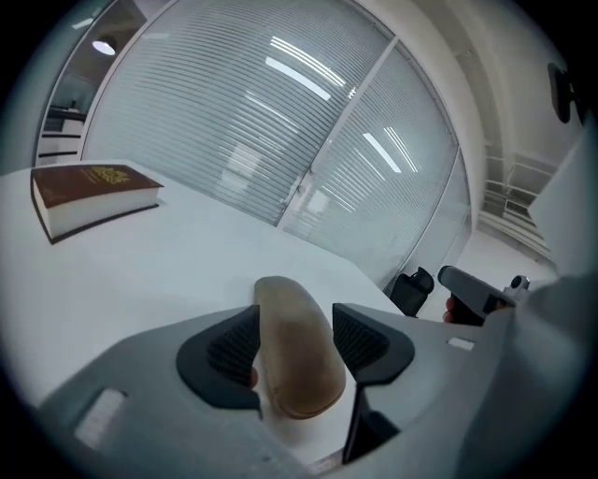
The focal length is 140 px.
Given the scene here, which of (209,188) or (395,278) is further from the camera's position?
(395,278)

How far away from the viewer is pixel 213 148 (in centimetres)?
42.2

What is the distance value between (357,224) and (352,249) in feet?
0.52

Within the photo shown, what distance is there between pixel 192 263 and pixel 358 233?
77.9cm

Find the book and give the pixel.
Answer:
[88, 192]

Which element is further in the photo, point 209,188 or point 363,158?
point 363,158

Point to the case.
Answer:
(291, 370)

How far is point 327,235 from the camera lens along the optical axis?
71.9cm

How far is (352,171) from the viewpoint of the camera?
614 millimetres

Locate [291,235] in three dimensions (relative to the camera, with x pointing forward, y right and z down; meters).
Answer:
(0.625, -0.034, -0.012)

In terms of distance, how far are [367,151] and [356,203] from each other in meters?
0.27

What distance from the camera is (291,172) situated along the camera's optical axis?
21.48 inches

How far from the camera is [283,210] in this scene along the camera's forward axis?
598 mm

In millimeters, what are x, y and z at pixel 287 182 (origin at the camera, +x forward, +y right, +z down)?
(558, -47, -227)

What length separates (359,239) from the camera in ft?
2.61

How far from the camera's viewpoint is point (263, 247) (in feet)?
1.23

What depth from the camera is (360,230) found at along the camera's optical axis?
0.77 meters

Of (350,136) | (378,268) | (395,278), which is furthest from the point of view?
(395,278)

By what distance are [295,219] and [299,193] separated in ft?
0.39
